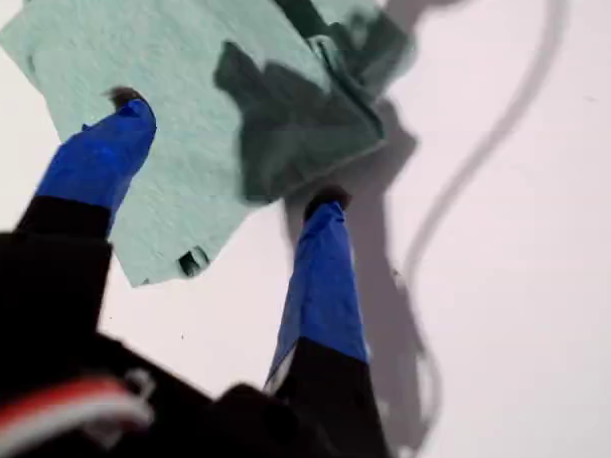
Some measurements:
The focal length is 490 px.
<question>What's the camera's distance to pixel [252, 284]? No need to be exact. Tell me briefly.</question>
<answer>About 265 millimetres from the camera.</answer>
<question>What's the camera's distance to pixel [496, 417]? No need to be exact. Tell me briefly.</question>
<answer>About 243 millimetres from the camera.</answer>
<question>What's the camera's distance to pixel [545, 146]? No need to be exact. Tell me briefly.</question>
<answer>About 197 millimetres from the camera.</answer>
